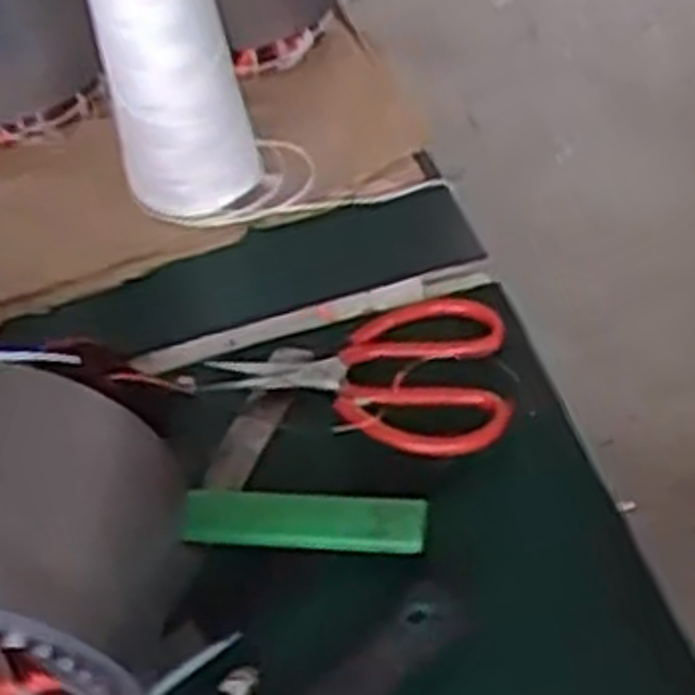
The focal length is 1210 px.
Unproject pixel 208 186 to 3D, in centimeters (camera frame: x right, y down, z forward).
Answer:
(-8.0, -9.3, 70.8)

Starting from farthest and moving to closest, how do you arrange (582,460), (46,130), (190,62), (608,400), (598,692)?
(608,400)
(46,130)
(190,62)
(582,460)
(598,692)

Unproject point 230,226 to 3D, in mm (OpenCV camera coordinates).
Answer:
(-67, -69, 702)

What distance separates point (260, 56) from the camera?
0.80 metres

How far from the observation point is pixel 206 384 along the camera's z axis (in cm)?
63.1

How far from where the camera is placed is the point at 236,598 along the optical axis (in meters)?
0.55

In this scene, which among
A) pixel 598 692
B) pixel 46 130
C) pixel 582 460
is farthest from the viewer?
pixel 46 130

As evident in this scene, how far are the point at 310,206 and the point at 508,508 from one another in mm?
236

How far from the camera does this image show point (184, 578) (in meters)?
0.56

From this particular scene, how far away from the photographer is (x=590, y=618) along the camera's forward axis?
0.53 meters

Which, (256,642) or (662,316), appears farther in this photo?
(662,316)

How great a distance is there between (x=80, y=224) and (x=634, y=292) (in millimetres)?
1161

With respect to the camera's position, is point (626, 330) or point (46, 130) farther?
point (626, 330)

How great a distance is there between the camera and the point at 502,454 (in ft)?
1.94

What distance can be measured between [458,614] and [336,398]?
0.462 feet

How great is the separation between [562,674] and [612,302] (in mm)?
1257

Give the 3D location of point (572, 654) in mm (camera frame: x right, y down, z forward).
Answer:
(97, 132, 512)

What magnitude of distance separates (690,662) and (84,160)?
44.0 cm

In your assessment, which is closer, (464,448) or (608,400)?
(464,448)

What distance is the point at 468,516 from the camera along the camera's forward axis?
22.37 inches

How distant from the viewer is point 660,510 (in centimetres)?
143.5

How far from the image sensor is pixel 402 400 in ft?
2.00

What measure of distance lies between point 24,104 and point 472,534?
395 millimetres
